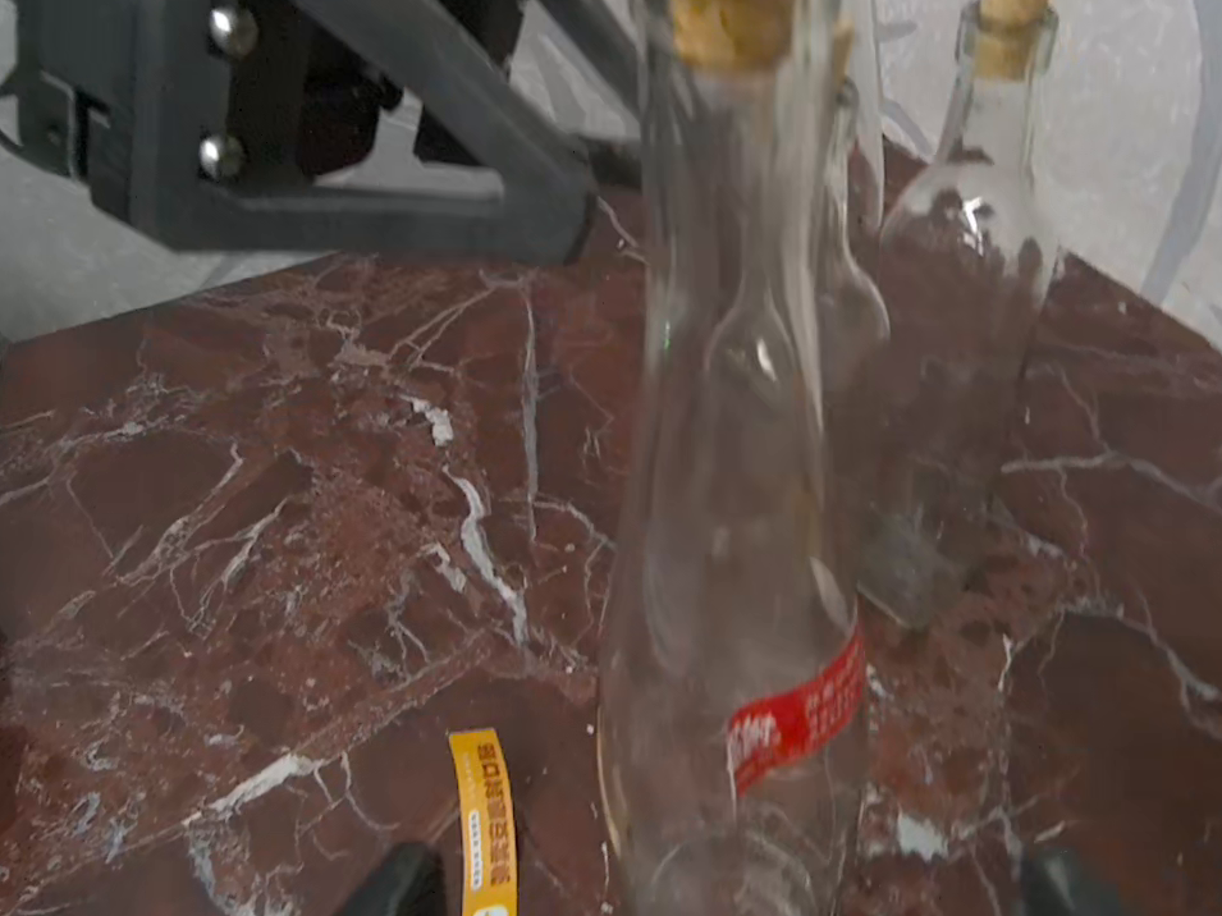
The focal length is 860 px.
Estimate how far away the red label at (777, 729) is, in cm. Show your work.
Real span ≈ 3.5 cm
Edges: (730, 762), (864, 671)
Span in pixels = √((864 - 730)² + (762 - 671)²) = 162 px
Distance from the camera = focal length · real span / span in pixels = 860 · 3.5 / 162 = 18.6 cm
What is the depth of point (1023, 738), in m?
0.37
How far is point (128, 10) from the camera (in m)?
0.14
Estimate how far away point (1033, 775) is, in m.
0.36
